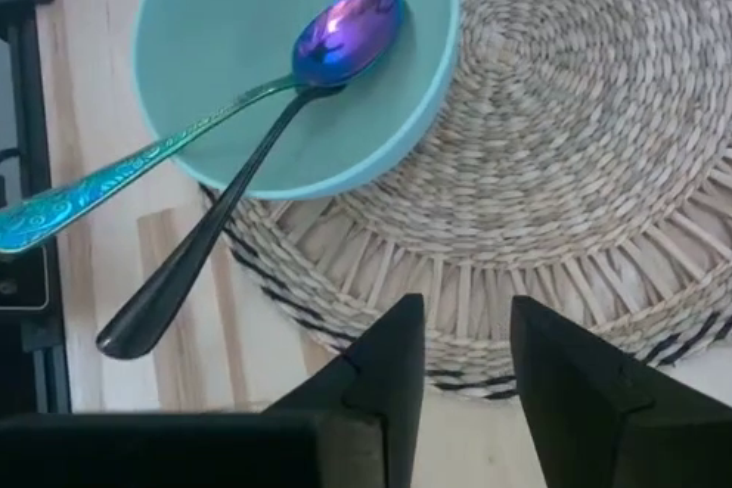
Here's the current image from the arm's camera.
With a dark bar growing down from the image's top, would the dark spoon located at x=198, y=260 stay uncovered longer than the iridescent spoon located at x=202, y=129?
Yes.

Which half, top or bottom, does the iridescent spoon located at x=202, y=129 occupy after the frame is given a three-quarter turn clockwise?
Bottom.

